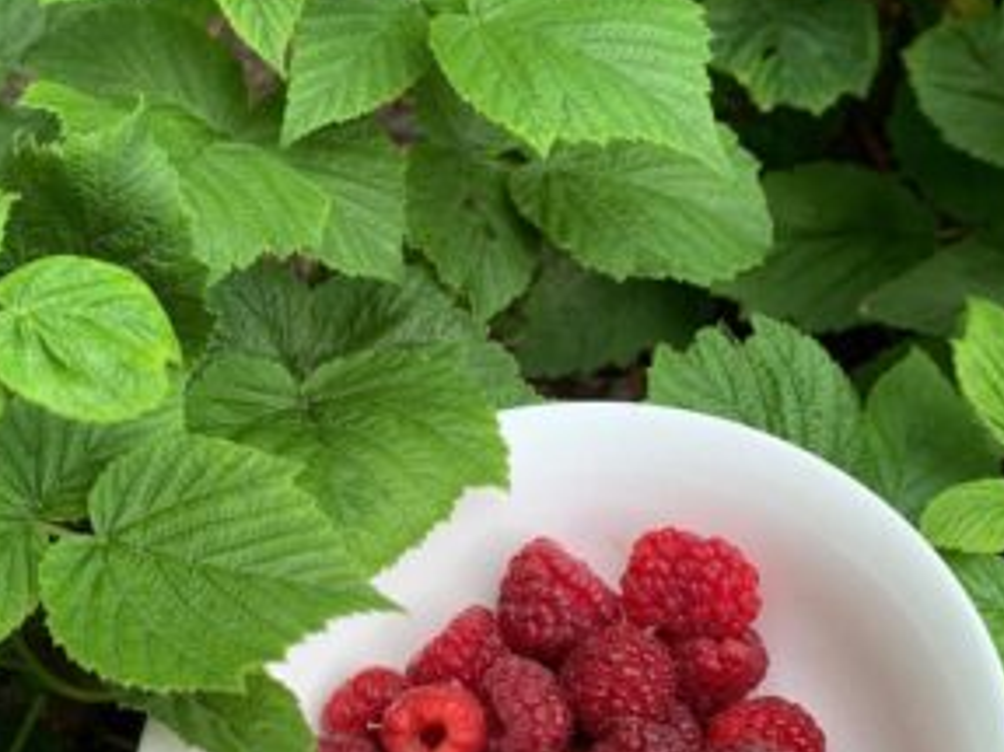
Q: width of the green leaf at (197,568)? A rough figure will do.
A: 4 cm
